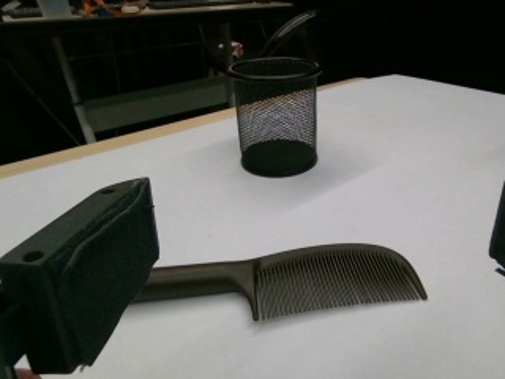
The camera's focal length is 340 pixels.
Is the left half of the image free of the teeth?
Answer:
yes
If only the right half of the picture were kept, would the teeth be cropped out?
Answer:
no
